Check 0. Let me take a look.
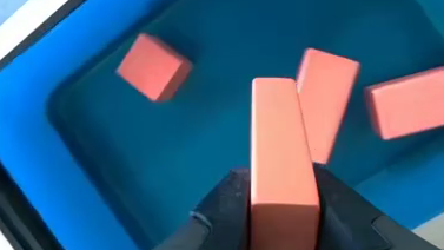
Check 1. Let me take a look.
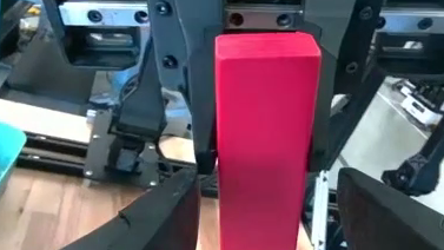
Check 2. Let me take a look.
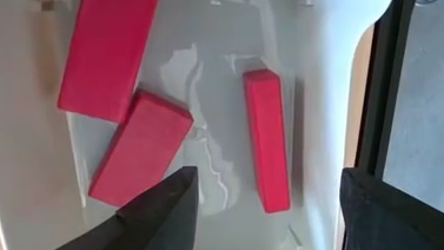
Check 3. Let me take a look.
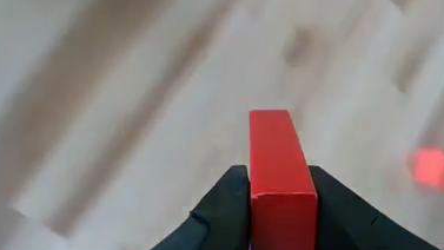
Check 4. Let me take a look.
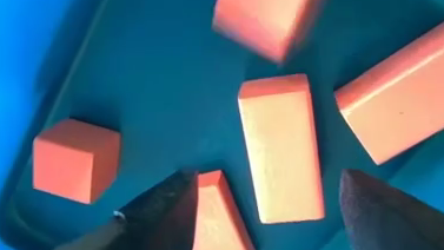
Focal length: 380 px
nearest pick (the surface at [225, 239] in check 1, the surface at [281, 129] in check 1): the surface at [281, 129] in check 1
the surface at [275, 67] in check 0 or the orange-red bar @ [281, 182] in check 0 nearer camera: the orange-red bar @ [281, 182] in check 0
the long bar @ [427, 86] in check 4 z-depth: 0.141 meters
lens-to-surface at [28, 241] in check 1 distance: 0.524 meters
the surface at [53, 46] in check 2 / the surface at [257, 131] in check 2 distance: 0.109 meters
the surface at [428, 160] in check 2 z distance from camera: 1.211 meters
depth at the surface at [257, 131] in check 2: 0.199 meters
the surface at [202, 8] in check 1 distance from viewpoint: 0.140 meters
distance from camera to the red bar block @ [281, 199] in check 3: 0.081 meters
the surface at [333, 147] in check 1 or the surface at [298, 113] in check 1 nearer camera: the surface at [298, 113] in check 1
